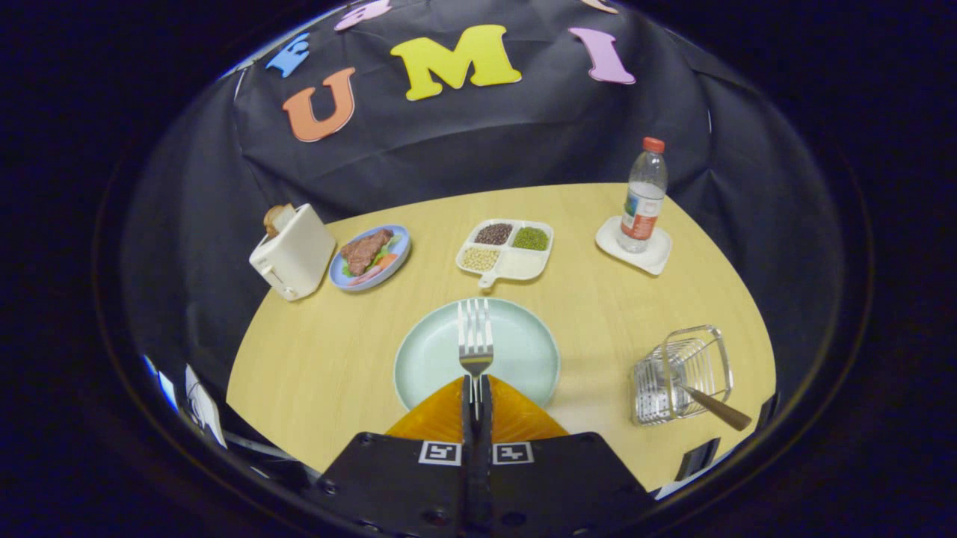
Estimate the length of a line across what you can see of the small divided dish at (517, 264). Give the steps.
Real size: about 16.5 cm
Opposite edges: (457, 253), (549, 253)
Size in the image = 549 - 457 = 92 px
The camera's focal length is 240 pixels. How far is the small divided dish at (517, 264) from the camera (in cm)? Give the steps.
Distance from the camera = focal length * real size / size in the image = 240 * 16.5 / 92 = 43.0 cm
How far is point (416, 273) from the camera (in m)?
0.44
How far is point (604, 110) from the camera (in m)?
0.52
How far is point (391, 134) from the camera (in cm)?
60.7
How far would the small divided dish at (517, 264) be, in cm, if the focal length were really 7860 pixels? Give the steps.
Distance from the camera = focal length * real size / size in the image = 7860 * 16.5 / 92 = 1409.7 cm
